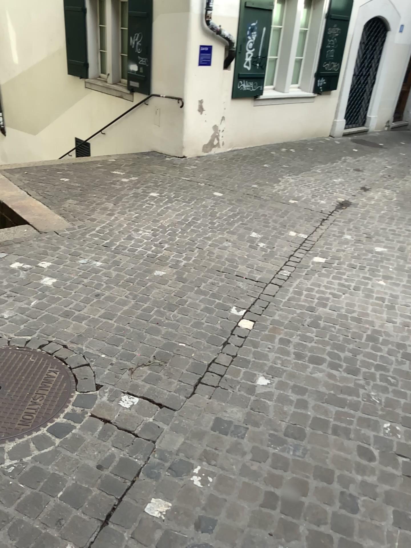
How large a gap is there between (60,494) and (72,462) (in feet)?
0.52

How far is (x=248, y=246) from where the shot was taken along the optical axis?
14.5 feet

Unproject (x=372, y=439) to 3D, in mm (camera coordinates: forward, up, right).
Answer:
(2158, -813, 798)

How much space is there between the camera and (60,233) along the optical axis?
14.1ft

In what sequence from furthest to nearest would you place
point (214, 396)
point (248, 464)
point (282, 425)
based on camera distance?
point (214, 396), point (282, 425), point (248, 464)

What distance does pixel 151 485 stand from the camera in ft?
5.95

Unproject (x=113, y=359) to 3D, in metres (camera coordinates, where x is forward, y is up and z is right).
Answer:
(2.57, -0.52, -0.52)

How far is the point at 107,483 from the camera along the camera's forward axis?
70.8 inches

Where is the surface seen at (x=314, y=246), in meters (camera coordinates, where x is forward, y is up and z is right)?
(4.56, 0.22, 1.11)

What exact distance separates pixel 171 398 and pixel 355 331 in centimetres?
144

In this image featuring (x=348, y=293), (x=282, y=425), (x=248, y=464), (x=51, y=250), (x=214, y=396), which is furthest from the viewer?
(x=51, y=250)

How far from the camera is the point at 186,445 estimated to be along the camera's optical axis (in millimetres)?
2043

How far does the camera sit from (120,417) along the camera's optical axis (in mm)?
2154

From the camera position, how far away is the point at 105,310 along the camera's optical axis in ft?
10.0

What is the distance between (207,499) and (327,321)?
176cm

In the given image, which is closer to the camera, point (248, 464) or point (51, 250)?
point (248, 464)

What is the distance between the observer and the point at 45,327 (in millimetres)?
2787

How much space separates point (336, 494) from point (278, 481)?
0.23 metres

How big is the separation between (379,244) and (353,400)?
2644mm

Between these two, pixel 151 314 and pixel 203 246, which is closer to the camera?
pixel 151 314

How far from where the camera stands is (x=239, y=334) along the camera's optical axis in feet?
9.84

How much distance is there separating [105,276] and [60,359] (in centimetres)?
112

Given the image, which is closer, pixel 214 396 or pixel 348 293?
pixel 214 396
